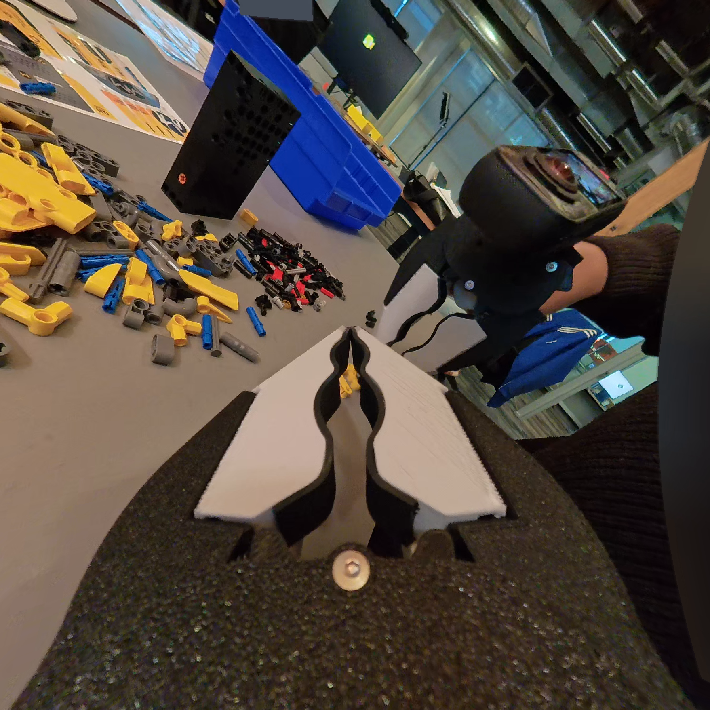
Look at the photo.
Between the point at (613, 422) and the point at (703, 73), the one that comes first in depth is the point at (613, 422).
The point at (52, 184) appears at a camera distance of 16 cm.
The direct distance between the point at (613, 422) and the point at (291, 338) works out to 23 cm.
